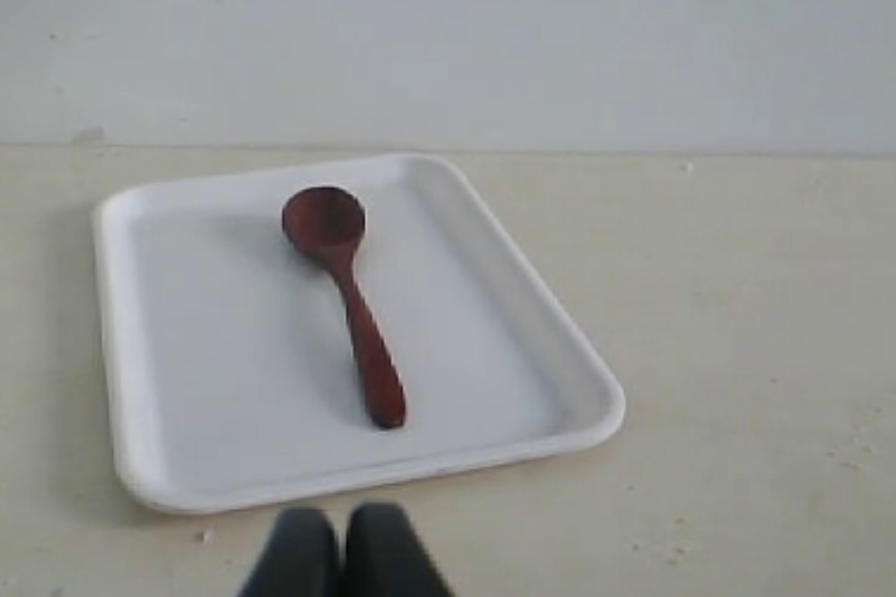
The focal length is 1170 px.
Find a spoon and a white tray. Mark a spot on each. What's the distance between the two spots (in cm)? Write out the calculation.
Spoon: pixel (323, 219), depth ~ 57.2 cm
White tray: pixel (228, 361), depth ~ 49.6 cm
Offset in the image plane ~ 7.5 cm
Depth offset = 57.2 - 49.6 = 7.6 cm
Straight-line distance = sqrt(offset in the image plane**2 + depth offset**2) = sqrt(7.5**2 + 7.6**2) = 10.7 cm
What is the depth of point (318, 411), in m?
0.466
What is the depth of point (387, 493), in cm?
42.4
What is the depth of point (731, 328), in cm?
51.4
